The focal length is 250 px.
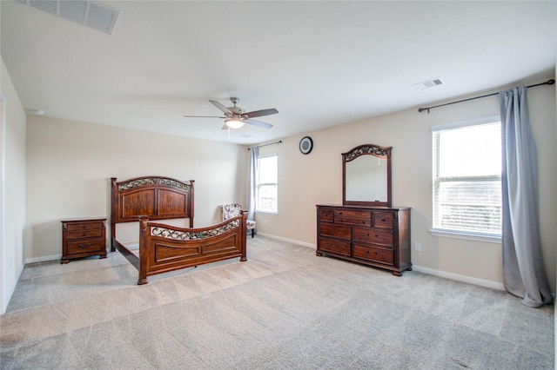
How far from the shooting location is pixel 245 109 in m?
4.04

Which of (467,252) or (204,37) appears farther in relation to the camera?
(467,252)

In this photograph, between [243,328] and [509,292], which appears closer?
[243,328]

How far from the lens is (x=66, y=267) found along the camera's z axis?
159 inches

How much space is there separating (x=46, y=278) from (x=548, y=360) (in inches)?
216

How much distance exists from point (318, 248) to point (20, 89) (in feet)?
16.2

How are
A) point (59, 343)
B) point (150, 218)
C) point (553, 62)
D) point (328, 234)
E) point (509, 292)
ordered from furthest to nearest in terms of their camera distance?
point (150, 218)
point (328, 234)
point (509, 292)
point (553, 62)
point (59, 343)

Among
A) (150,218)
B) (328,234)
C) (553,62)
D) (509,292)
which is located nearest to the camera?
(553,62)

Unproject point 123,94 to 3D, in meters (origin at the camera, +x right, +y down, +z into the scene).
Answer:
(-2.09, -1.22, 3.41)

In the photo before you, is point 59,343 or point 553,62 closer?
point 59,343

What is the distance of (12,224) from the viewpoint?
316 cm

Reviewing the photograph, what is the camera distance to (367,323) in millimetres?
2381

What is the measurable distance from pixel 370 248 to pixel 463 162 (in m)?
1.78

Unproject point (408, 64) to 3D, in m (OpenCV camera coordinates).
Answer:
(1.33, -1.23, 2.59)

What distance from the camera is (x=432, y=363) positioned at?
1846 millimetres

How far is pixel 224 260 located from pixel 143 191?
8.22ft

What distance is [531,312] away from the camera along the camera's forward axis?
2604 mm

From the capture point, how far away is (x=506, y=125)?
10.0 ft

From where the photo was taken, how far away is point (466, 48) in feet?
7.53

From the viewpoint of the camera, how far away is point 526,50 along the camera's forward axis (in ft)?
7.70

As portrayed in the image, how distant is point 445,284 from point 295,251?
8.37 ft

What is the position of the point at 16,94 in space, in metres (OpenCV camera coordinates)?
(-3.44, -1.19, 3.33)

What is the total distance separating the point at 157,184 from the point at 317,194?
3.49 metres
